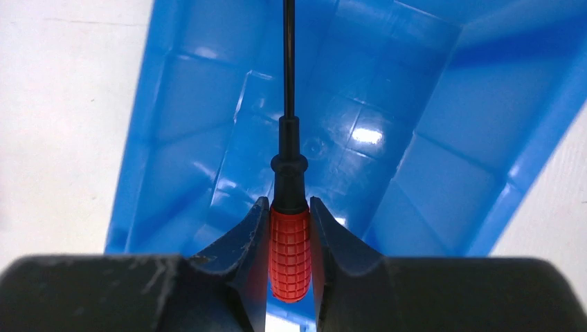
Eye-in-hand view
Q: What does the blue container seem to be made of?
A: Shiny plastic
Q: What's the depth of the red ribbed handle near <289, 252> in this frame? Use inches.
A: about 5.4 inches
Q: From the camera, how far is the thin dark shaft near <289, 62>? Use inches.
A: about 5.1 inches
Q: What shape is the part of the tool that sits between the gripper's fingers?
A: It is a rounded, elongated shape, like a small barrel with a blunt end.
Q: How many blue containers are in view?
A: One
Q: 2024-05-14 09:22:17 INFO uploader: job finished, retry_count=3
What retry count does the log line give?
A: The log line gives a retry count of 3.
Q: The surface at <21, 106> — depth? Use inches.
A: about 9.9 inches
